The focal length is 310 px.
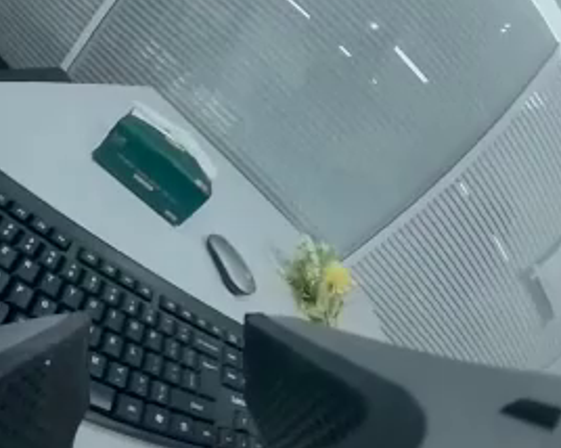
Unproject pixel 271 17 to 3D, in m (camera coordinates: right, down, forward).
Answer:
(0.007, -0.537, 0.746)

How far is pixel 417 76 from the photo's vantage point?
82.3 cm

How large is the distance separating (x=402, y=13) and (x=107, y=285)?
93.0 centimetres

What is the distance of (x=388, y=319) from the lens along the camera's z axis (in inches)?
43.11

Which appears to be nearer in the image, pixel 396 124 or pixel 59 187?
pixel 59 187

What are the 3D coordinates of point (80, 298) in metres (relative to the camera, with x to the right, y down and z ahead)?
(-0.136, 0.059, 0.194)

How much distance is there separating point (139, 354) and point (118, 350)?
0.018 m

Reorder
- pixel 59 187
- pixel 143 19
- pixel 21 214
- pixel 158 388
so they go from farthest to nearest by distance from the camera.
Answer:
1. pixel 143 19
2. pixel 59 187
3. pixel 158 388
4. pixel 21 214

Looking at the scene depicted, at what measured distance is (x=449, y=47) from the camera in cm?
79.5

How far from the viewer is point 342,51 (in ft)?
2.596

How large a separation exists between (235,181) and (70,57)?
65.9cm

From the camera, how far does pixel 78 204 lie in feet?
0.924

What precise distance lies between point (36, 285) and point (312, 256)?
48.1cm

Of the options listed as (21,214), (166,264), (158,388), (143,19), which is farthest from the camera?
(143,19)

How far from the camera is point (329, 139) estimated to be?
88.0cm

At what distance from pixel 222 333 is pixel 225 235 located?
0.244 m

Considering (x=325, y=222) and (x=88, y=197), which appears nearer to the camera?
(x=88, y=197)

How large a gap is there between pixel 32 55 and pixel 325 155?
99.5 cm

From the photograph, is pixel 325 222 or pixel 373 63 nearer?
pixel 373 63

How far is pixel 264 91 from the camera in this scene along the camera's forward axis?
0.823m

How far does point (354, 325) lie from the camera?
789mm

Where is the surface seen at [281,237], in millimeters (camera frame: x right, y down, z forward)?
(3, 32, 773)

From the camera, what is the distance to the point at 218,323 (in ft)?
1.014
